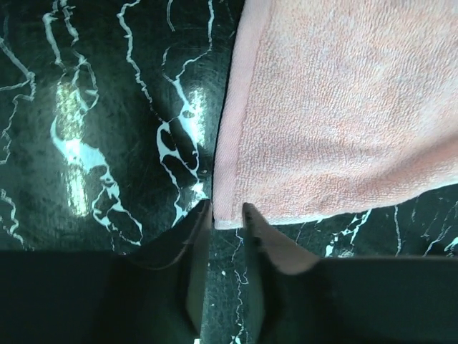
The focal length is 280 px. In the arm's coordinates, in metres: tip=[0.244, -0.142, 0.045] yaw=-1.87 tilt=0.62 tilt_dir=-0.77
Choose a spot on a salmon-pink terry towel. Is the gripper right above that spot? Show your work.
Salmon-pink terry towel: pixel (339, 125)
Where the gripper would land: (209, 186)
Gap right in the picture: about 0.093 m
Gap up in the picture: about 0.037 m
Picture right, in the arm's axes = (cos(yaw), sin(yaw)) = (cos(-1.87), sin(-1.87)) = (-0.295, -0.956)
Picture up, in the arm's axes = (-sin(yaw), cos(yaw)) = (0.956, -0.295)
Move = gap right * picture right + gap up * picture up = 0.093 * (-0.295, -0.956) + 0.037 * (0.956, -0.295) = (0.008, -0.100) m
Goal = tip + move = (0.244, -0.142) + (0.008, -0.100) = (0.252, -0.242) m
Length of the move = sqrt(0.008^2 + (-0.100)^2) = 0.100 m
Lined up (within 0.02 m)? 0.100 >= 0.02, so no
